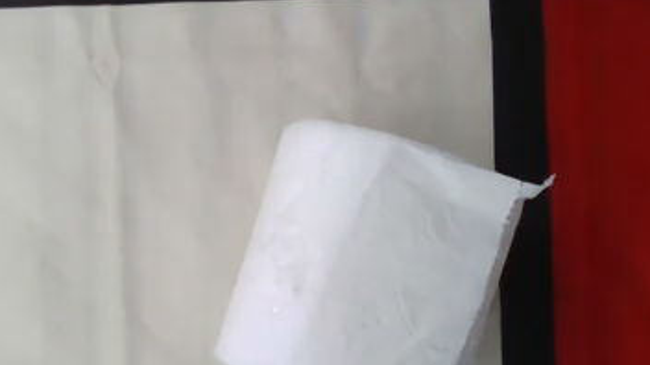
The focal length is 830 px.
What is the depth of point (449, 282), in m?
0.322
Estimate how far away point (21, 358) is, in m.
0.422
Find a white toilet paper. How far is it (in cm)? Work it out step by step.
Pixel: (388, 218)
Edges: (253, 235), (487, 309)
Size in pixels = √((487 − 253)² + (309 − 235)²) = 245 px
True size ≈ 10.0 cm
Depth = focal length × true size ÷ size in pixels = 830 × 10.0 ÷ 245 = 33.9 cm
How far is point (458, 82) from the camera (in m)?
0.425
